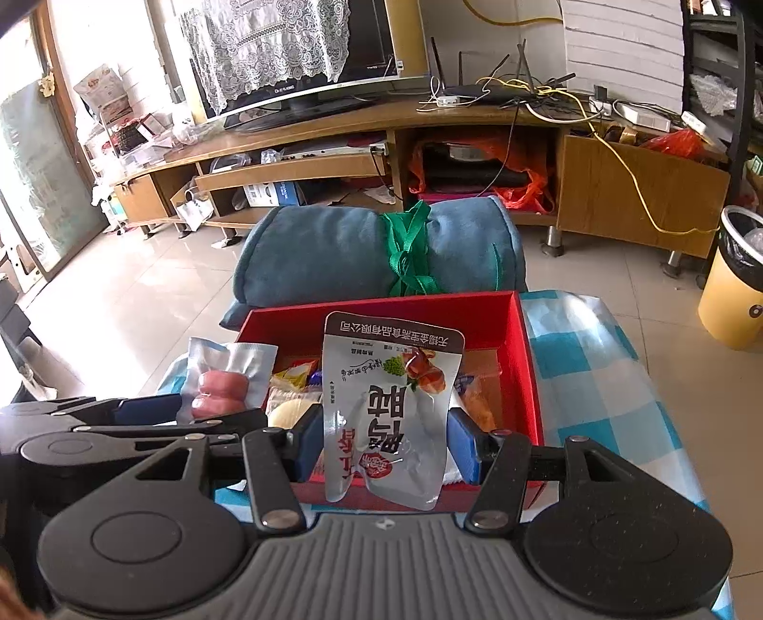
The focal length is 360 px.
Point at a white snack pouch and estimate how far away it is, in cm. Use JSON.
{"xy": [387, 371], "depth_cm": 14.9}
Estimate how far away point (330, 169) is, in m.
0.82
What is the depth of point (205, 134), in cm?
114.2
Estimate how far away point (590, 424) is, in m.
0.28
